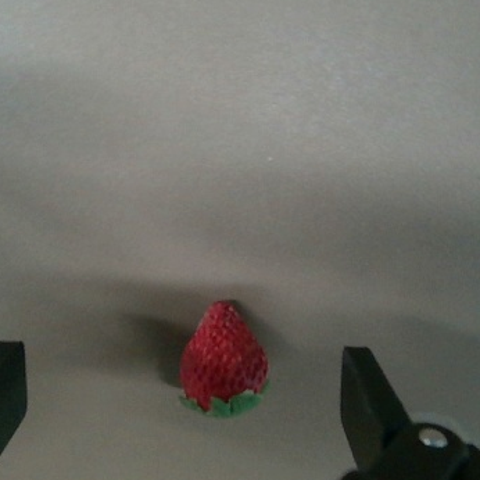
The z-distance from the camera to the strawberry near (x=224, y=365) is 17.6 centimeters.
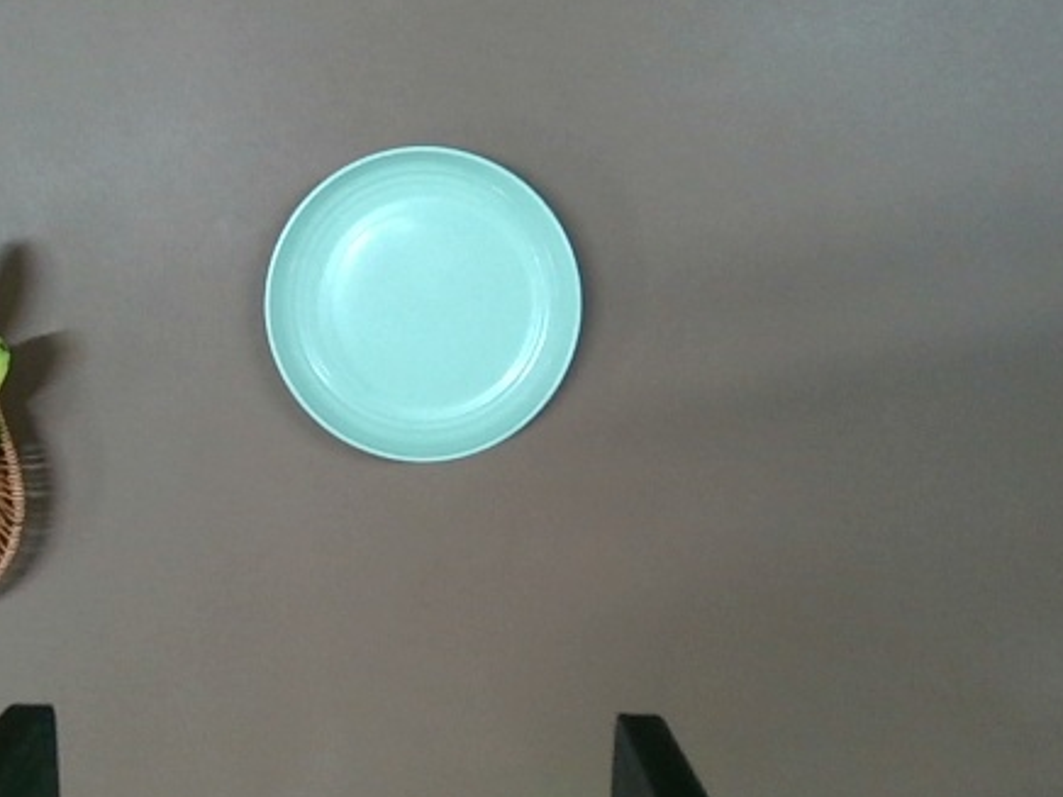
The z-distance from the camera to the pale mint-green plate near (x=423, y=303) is 61.7 centimeters.
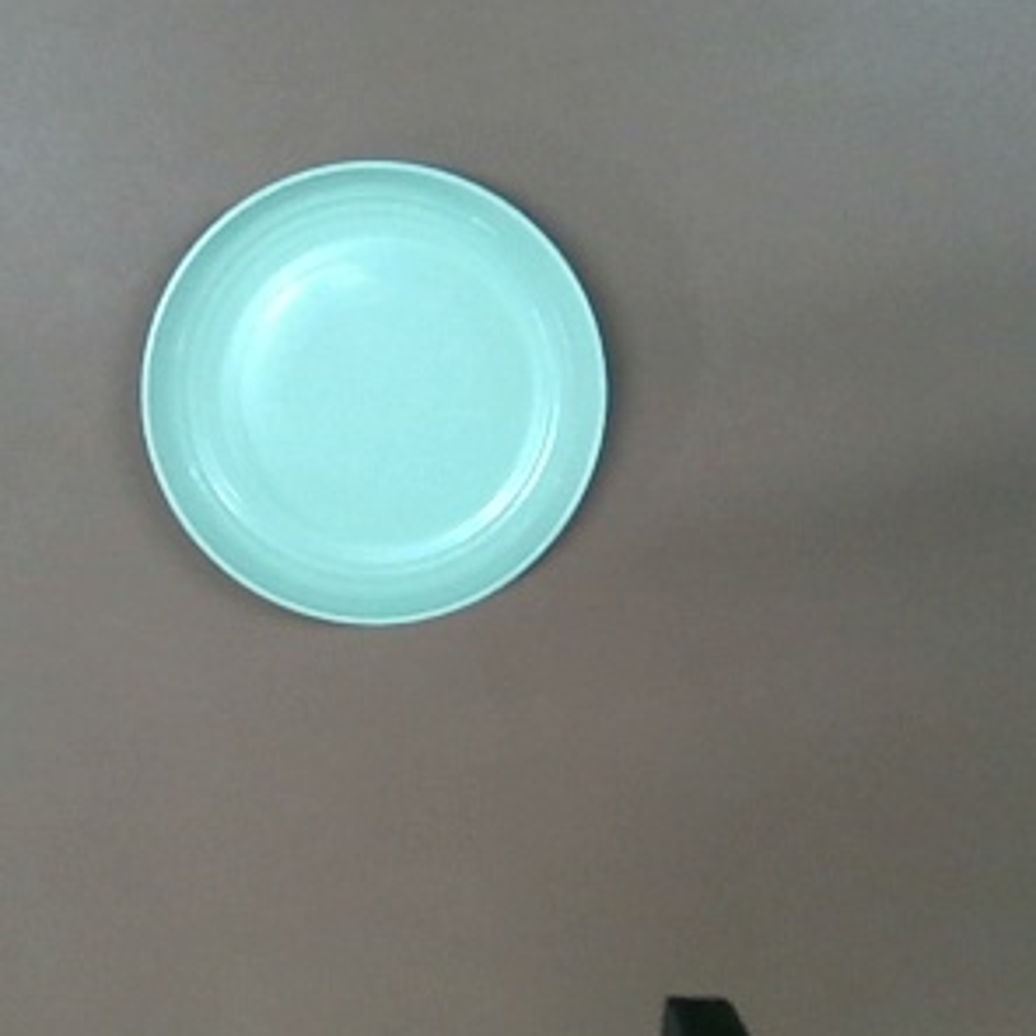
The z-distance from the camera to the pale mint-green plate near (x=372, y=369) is 60.1 centimeters.
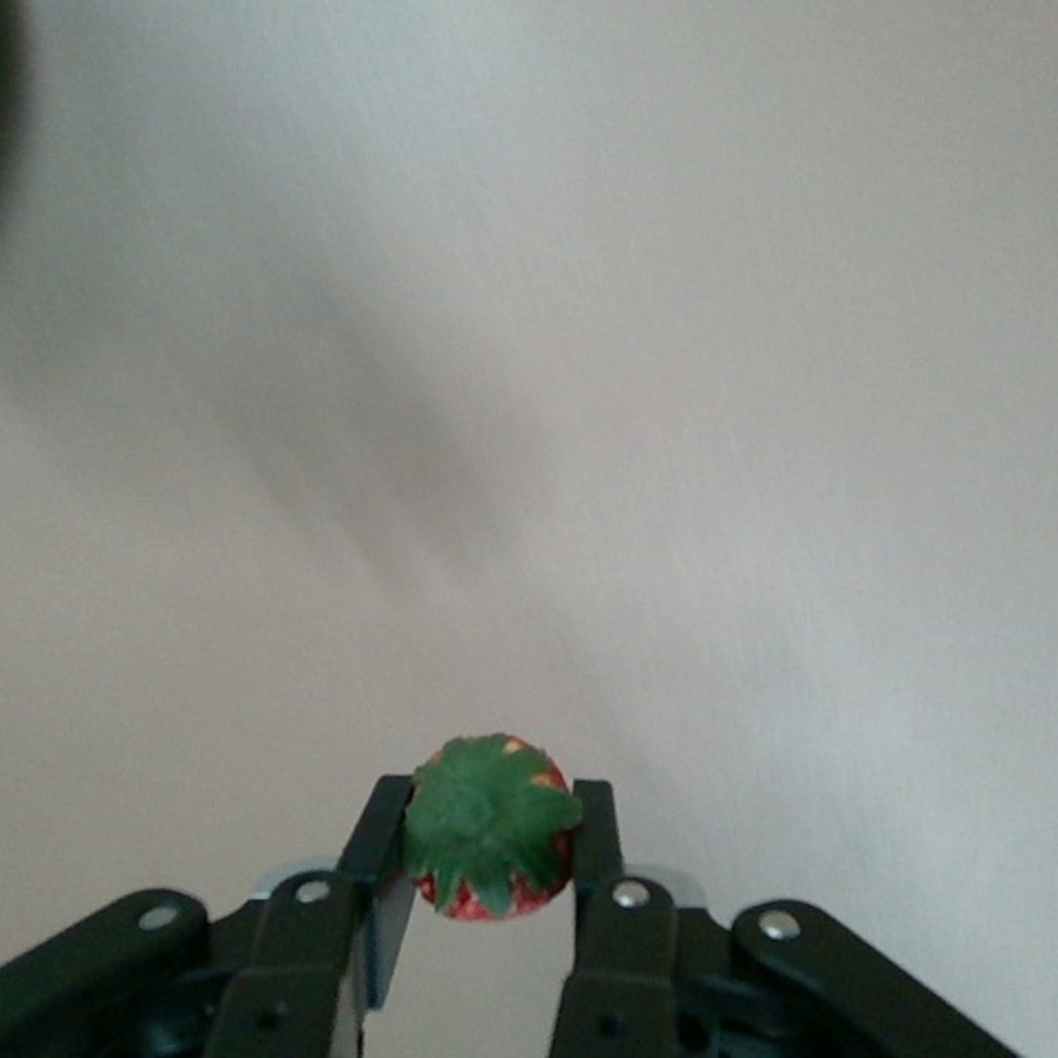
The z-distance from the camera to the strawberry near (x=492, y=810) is 14.3 centimeters.
